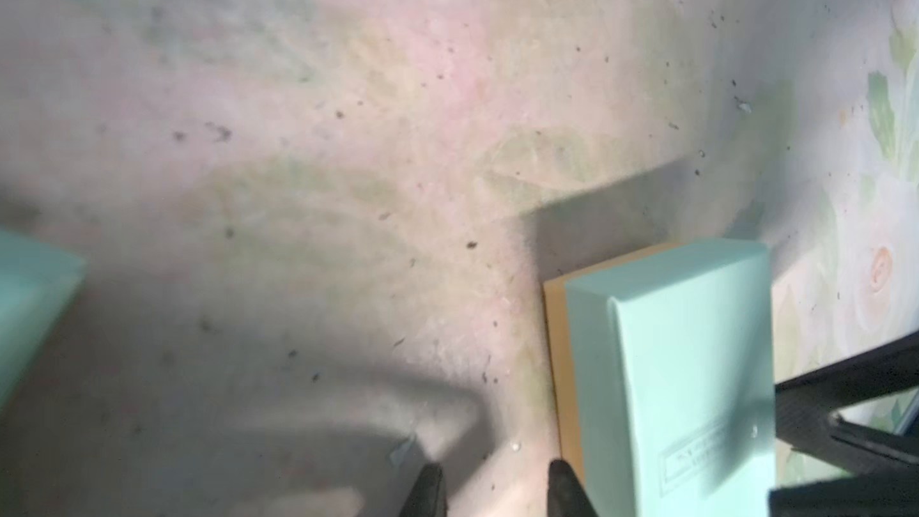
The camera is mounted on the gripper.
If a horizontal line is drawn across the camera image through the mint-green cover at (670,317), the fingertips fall below it.
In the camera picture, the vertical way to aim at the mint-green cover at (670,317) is up.
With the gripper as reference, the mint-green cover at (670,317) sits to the right.
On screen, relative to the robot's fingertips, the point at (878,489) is lower.
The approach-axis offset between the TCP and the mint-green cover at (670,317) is 8 millimeters.
